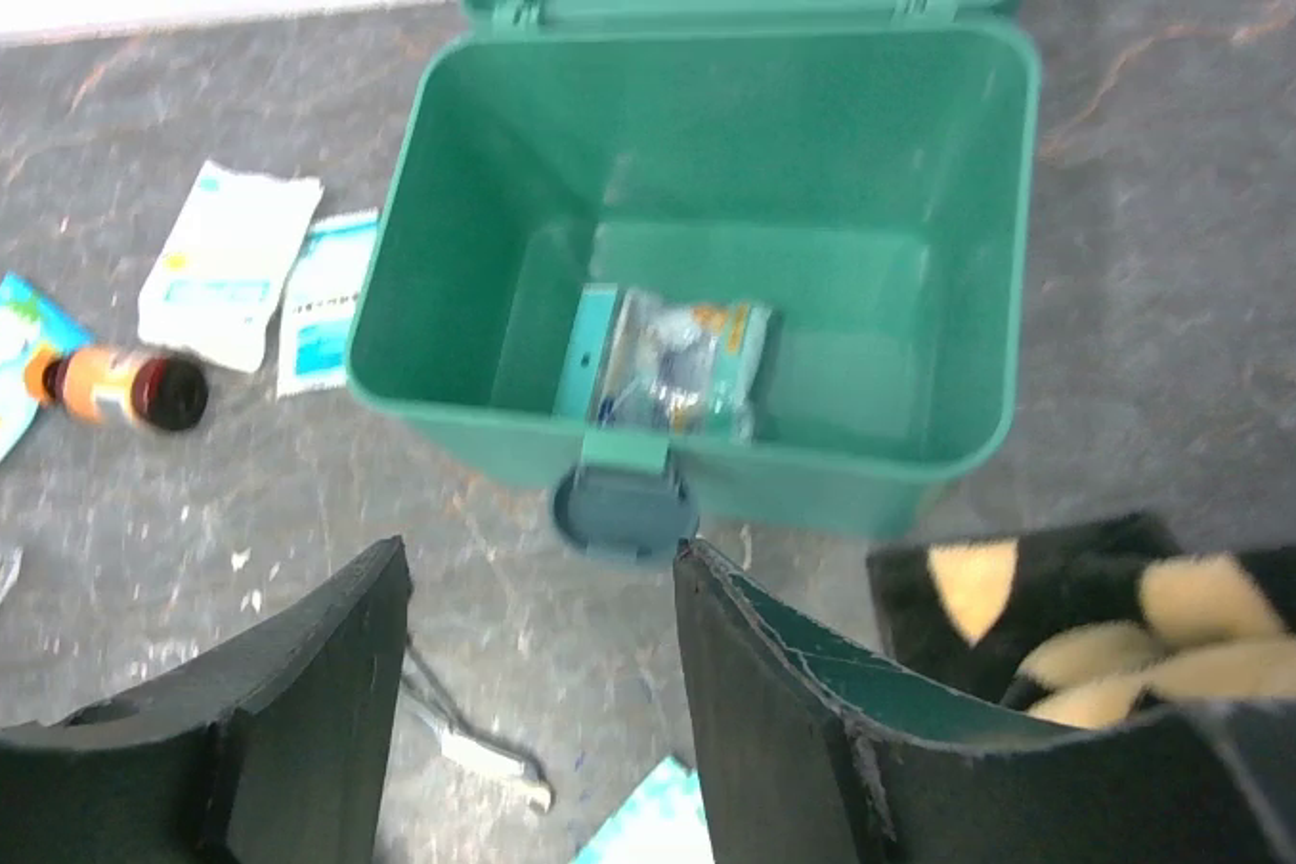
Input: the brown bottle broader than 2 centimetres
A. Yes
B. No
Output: A
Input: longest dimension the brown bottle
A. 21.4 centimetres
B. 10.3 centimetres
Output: B
